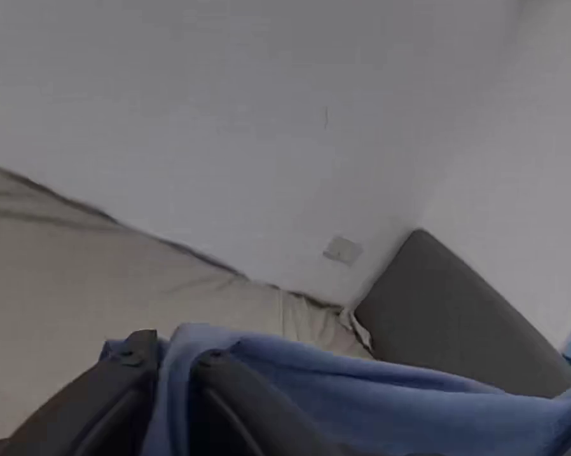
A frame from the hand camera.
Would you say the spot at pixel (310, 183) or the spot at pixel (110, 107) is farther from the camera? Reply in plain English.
The spot at pixel (310, 183) is farther.
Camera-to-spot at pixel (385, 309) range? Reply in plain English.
It's 1.55 m away.
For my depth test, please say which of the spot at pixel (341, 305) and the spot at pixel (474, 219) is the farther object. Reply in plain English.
Probably the spot at pixel (341, 305).
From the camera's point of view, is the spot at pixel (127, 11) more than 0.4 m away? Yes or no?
yes
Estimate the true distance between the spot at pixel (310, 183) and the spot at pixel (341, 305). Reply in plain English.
Roughly 0.64 m.
